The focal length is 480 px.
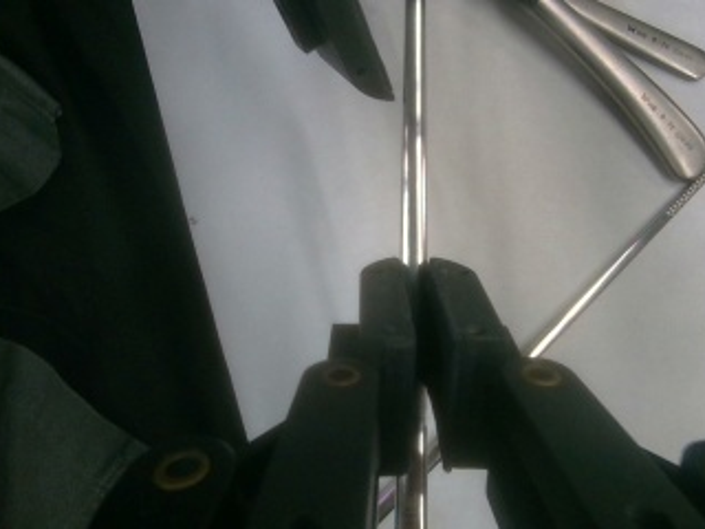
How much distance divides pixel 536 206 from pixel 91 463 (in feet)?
0.727

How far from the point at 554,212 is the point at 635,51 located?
7.4cm

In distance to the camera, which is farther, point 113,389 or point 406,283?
point 113,389

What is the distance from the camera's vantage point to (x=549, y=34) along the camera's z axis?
0.187m

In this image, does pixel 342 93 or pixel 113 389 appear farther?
pixel 113 389

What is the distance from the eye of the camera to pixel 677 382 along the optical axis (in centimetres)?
18.0

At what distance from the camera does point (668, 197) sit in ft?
0.605

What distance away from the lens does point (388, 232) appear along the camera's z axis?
0.595ft

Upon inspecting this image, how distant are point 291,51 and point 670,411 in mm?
202

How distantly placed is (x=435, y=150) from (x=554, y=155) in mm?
47

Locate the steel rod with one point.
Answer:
[413, 166]

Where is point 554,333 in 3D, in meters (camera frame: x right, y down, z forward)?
(0.077, 0.027, 0.180)

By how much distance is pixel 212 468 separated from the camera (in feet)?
0.187

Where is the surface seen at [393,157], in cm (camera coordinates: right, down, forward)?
(1.6, -4.1, 18.3)

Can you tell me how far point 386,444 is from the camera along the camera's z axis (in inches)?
2.98

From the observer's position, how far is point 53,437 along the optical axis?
21.7 cm

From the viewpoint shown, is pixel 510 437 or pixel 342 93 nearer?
pixel 510 437

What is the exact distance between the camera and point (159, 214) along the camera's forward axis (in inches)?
8.08
